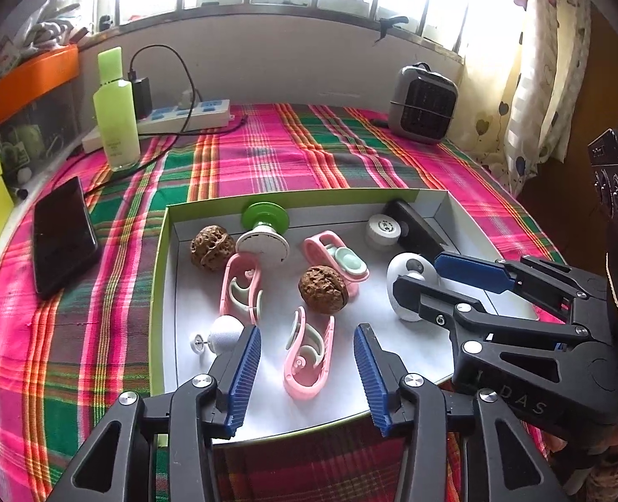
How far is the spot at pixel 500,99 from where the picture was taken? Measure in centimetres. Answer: 47.6 cm.
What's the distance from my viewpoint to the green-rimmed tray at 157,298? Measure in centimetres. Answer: 11.5 cm.
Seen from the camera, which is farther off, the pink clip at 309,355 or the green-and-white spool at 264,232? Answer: The green-and-white spool.
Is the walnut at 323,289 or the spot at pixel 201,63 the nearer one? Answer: The walnut at 323,289.
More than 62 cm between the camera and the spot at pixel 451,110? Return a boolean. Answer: False
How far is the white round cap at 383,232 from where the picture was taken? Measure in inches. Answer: 7.3 in.
